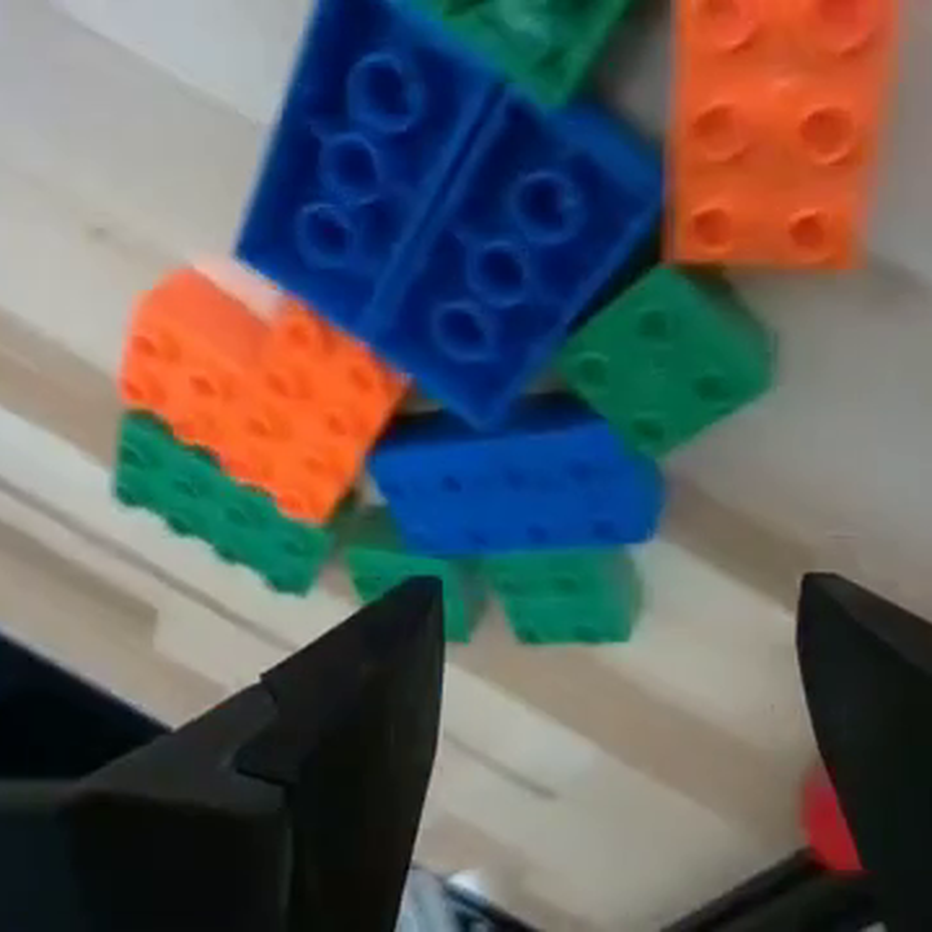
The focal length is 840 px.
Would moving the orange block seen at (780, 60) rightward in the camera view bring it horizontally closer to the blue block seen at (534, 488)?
no

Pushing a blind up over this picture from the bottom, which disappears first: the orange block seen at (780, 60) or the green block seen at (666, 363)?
the green block

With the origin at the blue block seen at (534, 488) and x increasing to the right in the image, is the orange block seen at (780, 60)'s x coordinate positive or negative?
positive

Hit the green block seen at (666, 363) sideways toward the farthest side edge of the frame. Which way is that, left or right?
left

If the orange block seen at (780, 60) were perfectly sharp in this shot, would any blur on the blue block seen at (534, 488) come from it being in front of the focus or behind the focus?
behind the focus

